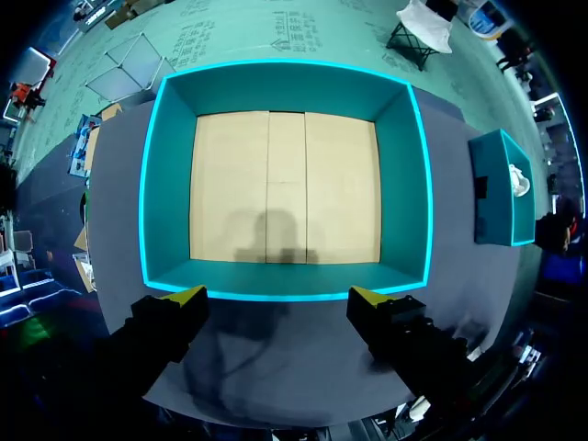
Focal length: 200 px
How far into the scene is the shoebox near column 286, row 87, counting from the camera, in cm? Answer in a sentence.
I'd estimate 25.2 centimeters.
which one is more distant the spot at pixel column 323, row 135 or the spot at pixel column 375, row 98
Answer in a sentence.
The spot at pixel column 323, row 135, it's more distant.
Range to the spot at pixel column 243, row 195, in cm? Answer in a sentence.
The camera is 32.9 centimeters from the spot at pixel column 243, row 195.
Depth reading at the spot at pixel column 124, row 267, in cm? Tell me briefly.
Depth: 32.5 centimeters.
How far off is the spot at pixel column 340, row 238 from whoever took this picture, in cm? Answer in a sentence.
The depth is 33.5 centimeters.
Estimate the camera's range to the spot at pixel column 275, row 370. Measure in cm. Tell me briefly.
Looks like 34.2 centimeters.
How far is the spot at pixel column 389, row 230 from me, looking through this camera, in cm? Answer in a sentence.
It's 30.9 centimeters away.
